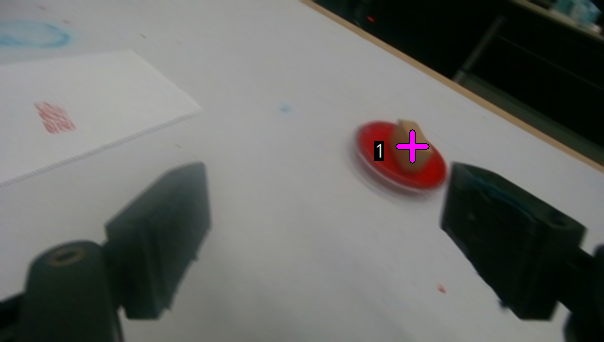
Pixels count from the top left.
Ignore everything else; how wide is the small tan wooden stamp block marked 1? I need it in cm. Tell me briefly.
Best guess: 2.5cm.
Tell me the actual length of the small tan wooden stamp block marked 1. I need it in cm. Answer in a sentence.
It measures roughly 3.8cm.
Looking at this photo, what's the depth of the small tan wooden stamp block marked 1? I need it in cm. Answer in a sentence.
The depth is 21.6cm.
